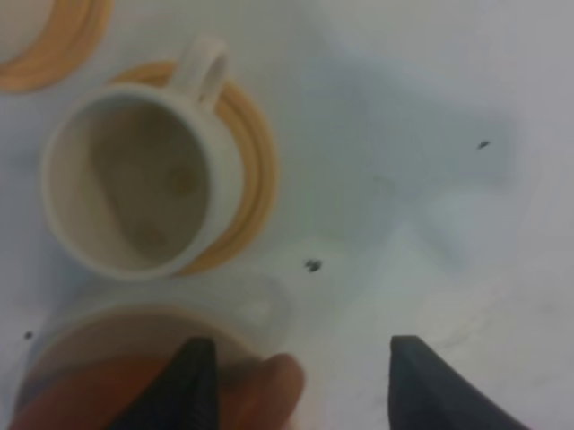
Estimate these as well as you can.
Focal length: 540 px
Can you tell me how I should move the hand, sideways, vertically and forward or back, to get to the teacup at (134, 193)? Shift 62 mm left, 5 mm up and 90 mm forward.
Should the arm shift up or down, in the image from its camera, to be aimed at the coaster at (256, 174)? Looks like up.
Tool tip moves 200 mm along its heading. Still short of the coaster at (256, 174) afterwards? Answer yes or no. no
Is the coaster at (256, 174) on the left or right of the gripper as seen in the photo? left
